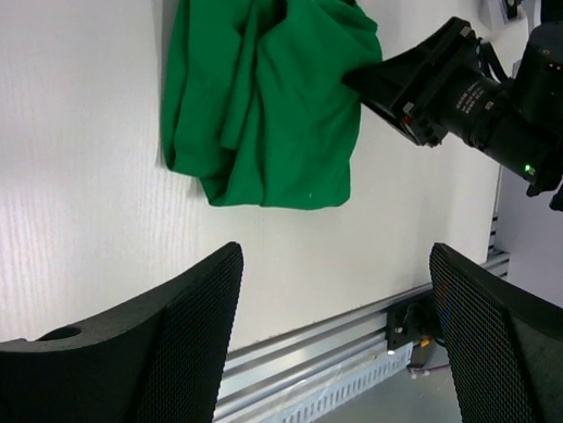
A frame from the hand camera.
Determine whether the green cloth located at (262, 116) is positioned to the right of the gripper in the frame. Answer in JSON. Answer: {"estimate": false}
Report the distance the green cloth lies ahead of the fingertips along the gripper's heading. I need it in centimetres. Answer in JSON. Answer: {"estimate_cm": 21.8}
